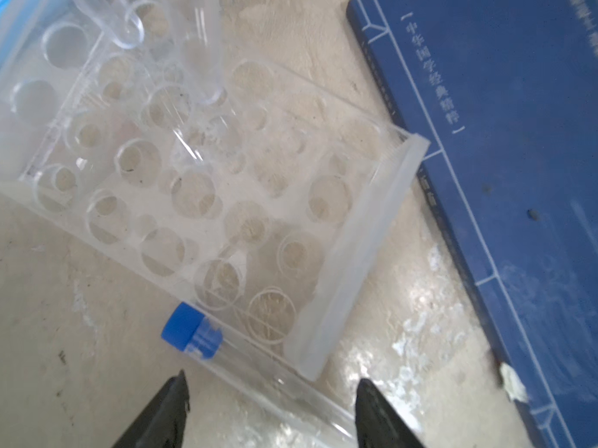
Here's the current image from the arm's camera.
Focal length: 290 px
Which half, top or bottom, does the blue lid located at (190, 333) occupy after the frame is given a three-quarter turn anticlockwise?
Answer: Top.
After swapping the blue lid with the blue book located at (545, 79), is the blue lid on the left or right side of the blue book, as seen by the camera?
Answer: Right.
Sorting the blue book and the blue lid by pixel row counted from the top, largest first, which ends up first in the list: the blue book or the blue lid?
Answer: The blue lid.
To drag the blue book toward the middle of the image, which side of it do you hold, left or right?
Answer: Left.
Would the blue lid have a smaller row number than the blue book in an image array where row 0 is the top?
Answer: No.
